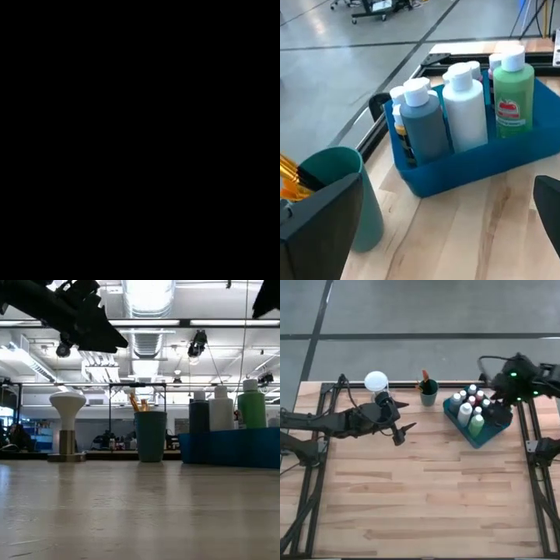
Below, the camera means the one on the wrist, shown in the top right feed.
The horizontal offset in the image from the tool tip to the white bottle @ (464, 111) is 3.6 cm to the right.
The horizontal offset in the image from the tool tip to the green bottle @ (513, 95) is 9.7 cm to the right.
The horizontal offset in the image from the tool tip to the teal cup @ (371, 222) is 7.4 cm to the left.
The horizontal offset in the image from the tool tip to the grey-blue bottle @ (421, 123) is 1.5 cm to the left.
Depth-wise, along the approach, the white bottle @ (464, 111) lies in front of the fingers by 21.7 cm.
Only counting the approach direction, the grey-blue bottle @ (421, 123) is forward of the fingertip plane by 20.0 cm.
